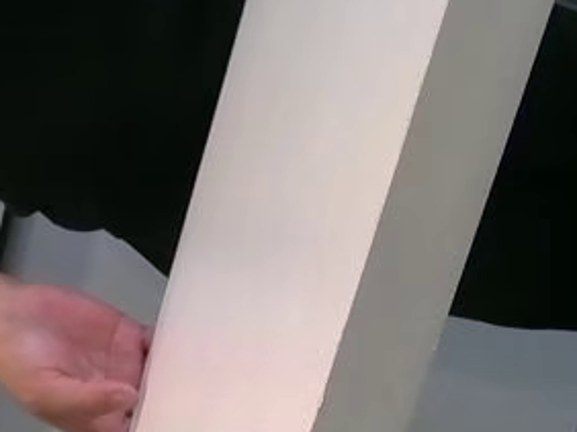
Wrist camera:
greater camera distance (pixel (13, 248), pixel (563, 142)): pixel (13, 248)
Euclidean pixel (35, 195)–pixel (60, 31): 140 mm
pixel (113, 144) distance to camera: 573 mm
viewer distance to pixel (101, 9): 520 mm
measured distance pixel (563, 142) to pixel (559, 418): 819 mm
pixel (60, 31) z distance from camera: 518 mm
